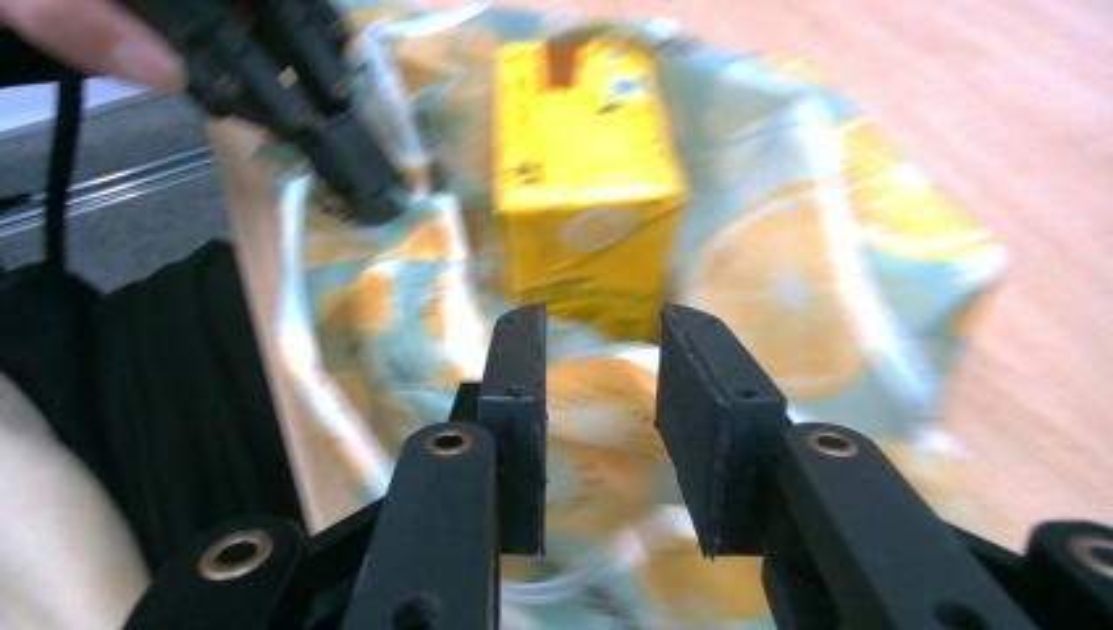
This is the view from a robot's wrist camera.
Q: I'd like the real length of the yellow carton, please.
1: 7.6 cm
2: 10.7 cm
A: 1
Q: What's the grasp width for the yellow carton?
1: 4.1 cm
2: 1.9 cm
3: 6.1 cm
4: 2.8 cm
A: 1
Q: Guess how far the yellow carton is from the lens.
1: 55.8 cm
2: 26.6 cm
3: 12.7 cm
A: 3
